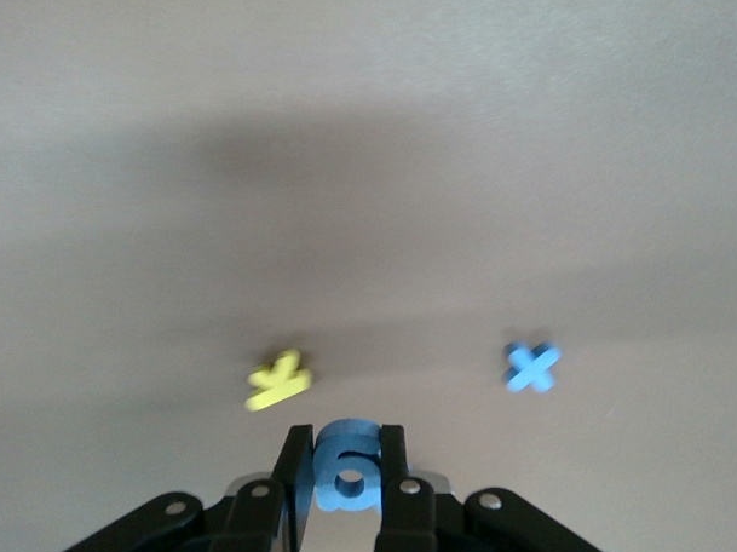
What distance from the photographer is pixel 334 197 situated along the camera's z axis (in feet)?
0.708

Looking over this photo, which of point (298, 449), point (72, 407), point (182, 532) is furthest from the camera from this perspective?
point (72, 407)

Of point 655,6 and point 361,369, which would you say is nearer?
point 655,6

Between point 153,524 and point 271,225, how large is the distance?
5.63 inches

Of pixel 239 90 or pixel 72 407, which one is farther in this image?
pixel 72 407

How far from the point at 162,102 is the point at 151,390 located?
151mm

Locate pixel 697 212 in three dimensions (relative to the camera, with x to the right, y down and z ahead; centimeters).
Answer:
(15.1, -2.9, 21.1)

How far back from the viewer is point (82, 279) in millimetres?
235

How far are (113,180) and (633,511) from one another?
33.8cm

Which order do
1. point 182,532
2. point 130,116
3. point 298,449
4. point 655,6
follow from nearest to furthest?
1. point 182,532
2. point 298,449
3. point 655,6
4. point 130,116

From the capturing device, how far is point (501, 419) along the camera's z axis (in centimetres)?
25.5

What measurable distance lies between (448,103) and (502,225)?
0.198 ft

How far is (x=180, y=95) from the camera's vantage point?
203 mm

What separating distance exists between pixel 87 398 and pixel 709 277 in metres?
0.330

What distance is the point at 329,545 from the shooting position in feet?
0.960

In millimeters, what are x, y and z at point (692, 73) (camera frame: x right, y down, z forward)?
(135, -84, 191)

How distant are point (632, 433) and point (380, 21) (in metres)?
0.247

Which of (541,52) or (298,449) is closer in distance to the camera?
(298,449)

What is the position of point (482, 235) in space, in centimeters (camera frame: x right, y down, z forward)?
(5.3, -1.9, 21.9)

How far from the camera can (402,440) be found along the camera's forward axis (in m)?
0.146

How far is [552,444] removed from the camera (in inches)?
10.21

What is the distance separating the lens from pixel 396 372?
0.810 ft

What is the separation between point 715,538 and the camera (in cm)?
27.8
